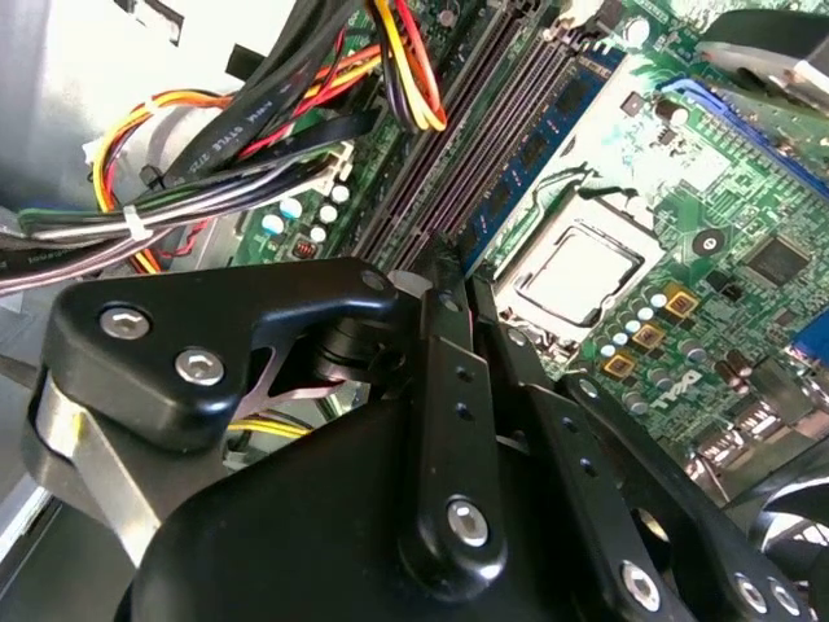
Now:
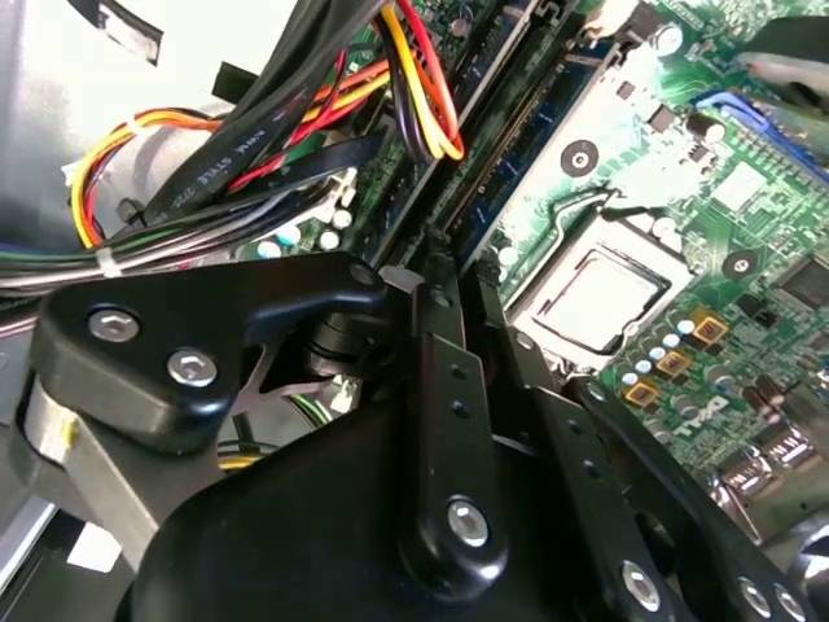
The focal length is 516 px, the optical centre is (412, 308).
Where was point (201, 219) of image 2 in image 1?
[215, 182]
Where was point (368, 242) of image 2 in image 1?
[363, 216]
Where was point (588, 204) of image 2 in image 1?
[567, 183]
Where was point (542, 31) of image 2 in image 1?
[521, 22]
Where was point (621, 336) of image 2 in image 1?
[599, 309]
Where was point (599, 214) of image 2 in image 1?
[576, 193]
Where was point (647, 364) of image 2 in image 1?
[623, 337]
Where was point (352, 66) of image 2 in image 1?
[350, 52]
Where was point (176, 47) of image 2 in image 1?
[195, 30]
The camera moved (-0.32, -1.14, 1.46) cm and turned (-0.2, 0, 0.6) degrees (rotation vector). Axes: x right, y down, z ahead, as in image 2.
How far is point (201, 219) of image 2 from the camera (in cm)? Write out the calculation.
Same point in image 1: (215, 182)
Lens distortion: small
Corrected for the turn = (215, 182) rotated by (0.2, 0, -0.6) degrees = (214, 182)
Shift in y = 182 - 219 = -37 px
Pixels from centre = 182 - 308 = -126 px
Depth = (focal length × move down - pixels from centre × move ahead) / shift = (516 × (-1.14) - (-126) × 1.46) / (-37) = (-588.24 - (-183.96)) / (-37) = -404.28 / (-37) = 10.9 cm
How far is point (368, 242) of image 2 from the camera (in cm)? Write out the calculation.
Same point in image 1: (363, 216)
Lens distortion: small
Corrected for the turn = (363, 216) rotated by (0.2, 0, -0.6) degrees = (362, 215)
Shift in y = 215 - 242 = -27 px
Pixels from centre = 215 - 308 = -93 px
Depth = (focal length × move down - pixels from centre × move ahead) / shift = (516 × (-1.14) - (-93) × 1.46) / (-27) = (-588.24 - (-135.78)) / (-27) = -452.46 / (-27) = 16.8 cm
